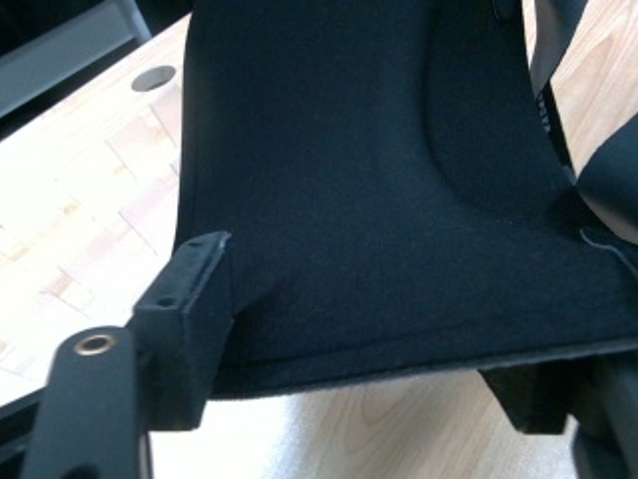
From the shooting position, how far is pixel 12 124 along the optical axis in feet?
5.316

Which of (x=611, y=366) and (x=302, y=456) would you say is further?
(x=302, y=456)

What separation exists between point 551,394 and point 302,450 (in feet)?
0.466

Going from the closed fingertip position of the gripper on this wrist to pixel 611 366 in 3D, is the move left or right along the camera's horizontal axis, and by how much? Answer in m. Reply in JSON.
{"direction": "right", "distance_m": 0.037}

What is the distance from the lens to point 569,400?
75 millimetres

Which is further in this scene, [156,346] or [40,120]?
[40,120]

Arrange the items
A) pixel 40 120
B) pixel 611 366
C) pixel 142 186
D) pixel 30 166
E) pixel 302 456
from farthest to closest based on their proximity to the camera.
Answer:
pixel 40 120 → pixel 30 166 → pixel 142 186 → pixel 302 456 → pixel 611 366

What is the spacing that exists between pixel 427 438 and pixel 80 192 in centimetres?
23.7

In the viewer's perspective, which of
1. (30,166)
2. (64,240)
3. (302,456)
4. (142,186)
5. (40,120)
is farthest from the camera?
(40,120)

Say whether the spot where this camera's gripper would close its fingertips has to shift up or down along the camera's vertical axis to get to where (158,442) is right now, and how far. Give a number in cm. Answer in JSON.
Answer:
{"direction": "down", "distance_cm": 9.2}

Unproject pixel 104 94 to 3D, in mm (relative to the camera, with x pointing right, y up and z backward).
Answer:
(-230, 155, -451)

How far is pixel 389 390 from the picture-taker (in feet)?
0.660

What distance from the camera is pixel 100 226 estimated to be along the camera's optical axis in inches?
10.94

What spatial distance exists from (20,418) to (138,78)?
468mm

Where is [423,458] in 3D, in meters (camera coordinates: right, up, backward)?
(0.044, -0.092, -0.181)

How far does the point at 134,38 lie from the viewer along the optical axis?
1.812 metres

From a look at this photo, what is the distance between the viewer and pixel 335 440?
0.191 m

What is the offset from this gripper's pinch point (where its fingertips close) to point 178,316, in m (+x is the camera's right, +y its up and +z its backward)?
(-0.028, -0.006, 0.043)

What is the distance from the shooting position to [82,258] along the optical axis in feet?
0.893

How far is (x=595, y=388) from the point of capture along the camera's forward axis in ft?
0.220

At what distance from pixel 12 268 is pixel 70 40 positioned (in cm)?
181.2

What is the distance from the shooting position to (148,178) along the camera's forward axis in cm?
29.7

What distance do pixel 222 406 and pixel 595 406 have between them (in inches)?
7.03

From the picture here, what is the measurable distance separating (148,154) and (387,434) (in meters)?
0.229

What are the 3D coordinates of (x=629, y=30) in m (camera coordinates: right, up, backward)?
(0.242, 0.163, -0.343)

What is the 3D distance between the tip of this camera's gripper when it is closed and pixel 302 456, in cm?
11.9
